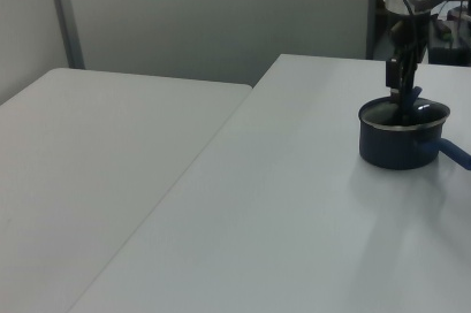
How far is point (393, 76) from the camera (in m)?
1.290
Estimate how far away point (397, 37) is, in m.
1.270
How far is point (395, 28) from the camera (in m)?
1.263
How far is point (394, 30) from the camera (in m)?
1.268
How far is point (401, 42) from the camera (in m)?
1.272
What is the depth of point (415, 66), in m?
1.356
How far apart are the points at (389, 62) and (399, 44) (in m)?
0.037
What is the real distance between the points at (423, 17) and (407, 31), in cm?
3.7
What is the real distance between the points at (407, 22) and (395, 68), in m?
0.081
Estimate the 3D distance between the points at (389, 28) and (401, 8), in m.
0.054
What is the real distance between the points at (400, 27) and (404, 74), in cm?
9.2
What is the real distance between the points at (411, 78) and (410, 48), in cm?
8.9
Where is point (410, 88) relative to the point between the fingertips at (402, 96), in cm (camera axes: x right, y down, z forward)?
1.9, -1.9, 1.5
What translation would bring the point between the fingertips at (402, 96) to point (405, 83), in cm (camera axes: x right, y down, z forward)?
1.0, -2.8, 1.4
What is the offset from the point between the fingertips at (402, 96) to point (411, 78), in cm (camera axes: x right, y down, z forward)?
1.9, -3.4, 0.2
